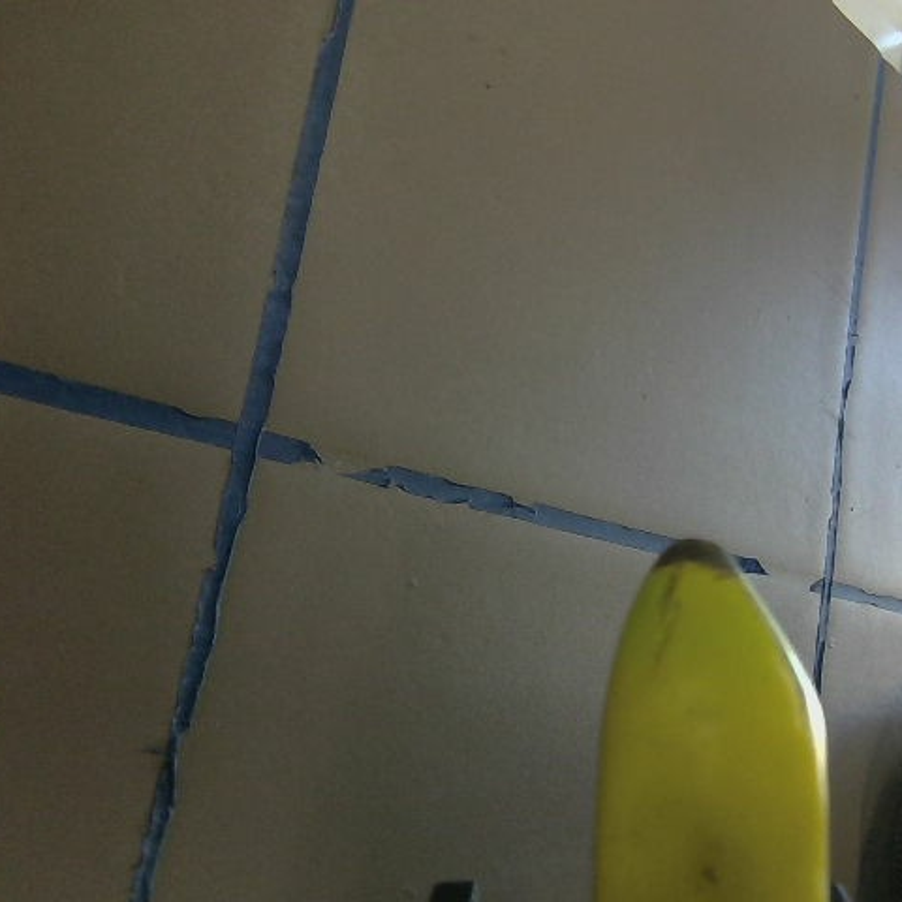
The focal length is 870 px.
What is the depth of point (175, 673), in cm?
30.0
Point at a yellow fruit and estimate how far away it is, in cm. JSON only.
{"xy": [713, 780], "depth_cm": 12.4}
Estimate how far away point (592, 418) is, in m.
0.44
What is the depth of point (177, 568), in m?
0.30
